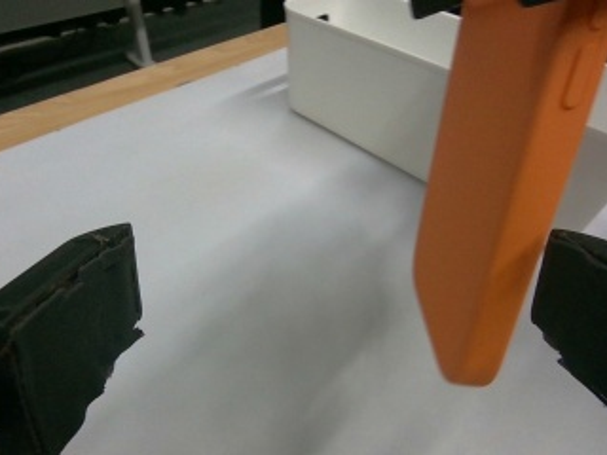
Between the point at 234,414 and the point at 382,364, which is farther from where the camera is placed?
the point at 382,364

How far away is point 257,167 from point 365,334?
0.163m

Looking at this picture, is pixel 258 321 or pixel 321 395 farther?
pixel 258 321

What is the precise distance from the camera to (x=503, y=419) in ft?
0.678

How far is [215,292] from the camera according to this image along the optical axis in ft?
0.810

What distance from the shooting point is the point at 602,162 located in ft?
0.757

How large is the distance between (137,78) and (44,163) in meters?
0.189

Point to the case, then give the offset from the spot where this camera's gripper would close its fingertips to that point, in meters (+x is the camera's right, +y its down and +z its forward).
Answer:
(505,190), offset (0.034, -0.015, -0.028)

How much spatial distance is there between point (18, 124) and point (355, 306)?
1.204ft

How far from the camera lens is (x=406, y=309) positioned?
248 millimetres

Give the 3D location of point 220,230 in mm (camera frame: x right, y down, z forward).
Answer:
(-57, 2, 282)

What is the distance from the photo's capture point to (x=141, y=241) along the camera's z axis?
270 mm

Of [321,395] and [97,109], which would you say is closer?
[321,395]

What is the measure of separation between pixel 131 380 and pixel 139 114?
25.6 cm

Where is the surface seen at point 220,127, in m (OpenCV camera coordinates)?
(-0.074, -0.089, 0.368)

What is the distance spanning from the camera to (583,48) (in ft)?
0.239

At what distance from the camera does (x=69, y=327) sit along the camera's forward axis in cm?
6.5

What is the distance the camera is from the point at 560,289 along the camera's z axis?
84 millimetres
